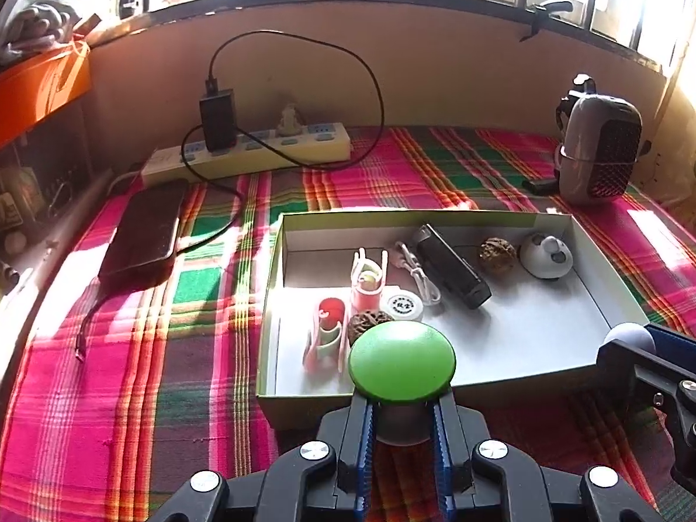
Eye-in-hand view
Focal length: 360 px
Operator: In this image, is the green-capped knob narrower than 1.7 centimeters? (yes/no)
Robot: no
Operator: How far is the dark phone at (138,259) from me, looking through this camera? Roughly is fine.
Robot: 23 centimeters
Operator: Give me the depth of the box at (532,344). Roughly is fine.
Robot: 23 centimeters
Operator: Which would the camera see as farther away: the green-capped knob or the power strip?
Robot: the power strip
